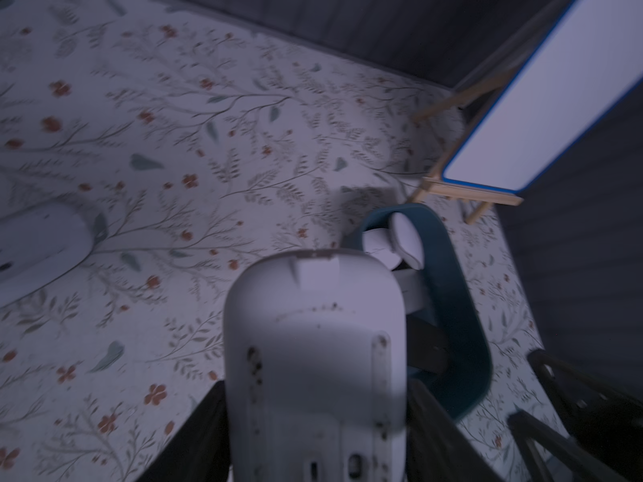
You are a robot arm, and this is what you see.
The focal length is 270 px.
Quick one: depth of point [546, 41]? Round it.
27 cm
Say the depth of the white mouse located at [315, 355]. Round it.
7 cm
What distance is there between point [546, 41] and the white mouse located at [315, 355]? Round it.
37 cm
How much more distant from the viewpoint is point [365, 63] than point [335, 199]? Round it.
13 cm
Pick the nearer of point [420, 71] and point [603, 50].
point [603, 50]
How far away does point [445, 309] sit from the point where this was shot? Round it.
40 cm
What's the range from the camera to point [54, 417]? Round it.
20 cm
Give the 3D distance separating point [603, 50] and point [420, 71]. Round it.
35 cm
